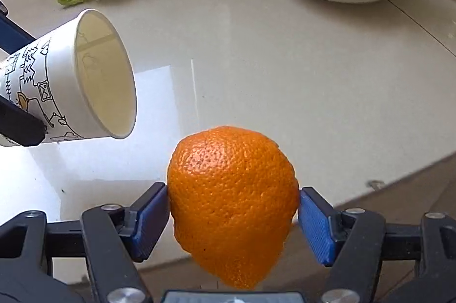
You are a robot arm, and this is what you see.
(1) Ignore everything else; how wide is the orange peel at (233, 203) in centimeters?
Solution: About 4.9 cm
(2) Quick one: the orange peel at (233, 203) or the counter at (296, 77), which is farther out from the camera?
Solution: The counter
